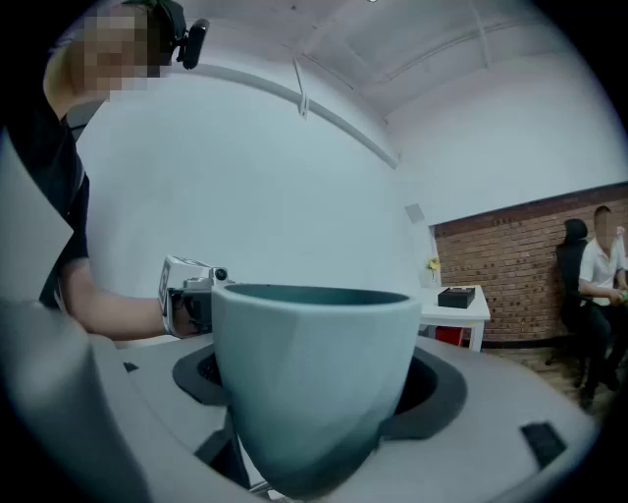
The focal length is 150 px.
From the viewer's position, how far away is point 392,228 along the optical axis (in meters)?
1.11

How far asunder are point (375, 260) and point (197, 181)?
0.96 meters

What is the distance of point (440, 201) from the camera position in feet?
3.92

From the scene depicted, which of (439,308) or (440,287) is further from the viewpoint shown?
(440,287)

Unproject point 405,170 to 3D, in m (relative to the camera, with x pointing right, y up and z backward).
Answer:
(0.990, 0.884, -1.334)

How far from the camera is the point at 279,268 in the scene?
0.53 meters

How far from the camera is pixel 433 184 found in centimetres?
122.3

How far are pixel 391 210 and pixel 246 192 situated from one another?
110.9cm

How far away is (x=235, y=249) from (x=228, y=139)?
437 millimetres

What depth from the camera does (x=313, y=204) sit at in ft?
2.15

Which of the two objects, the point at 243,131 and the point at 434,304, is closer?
the point at 243,131

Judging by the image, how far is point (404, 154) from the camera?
4.567ft

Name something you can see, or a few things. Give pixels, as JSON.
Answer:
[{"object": "teal rounded ceramic cup", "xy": [314, 374]}]

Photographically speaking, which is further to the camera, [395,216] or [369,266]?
[395,216]

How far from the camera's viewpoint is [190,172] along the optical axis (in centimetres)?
37.2

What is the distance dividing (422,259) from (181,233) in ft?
5.95

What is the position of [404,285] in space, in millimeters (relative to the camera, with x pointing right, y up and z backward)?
(763, -280, -1121)

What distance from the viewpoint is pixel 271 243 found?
52.2 cm
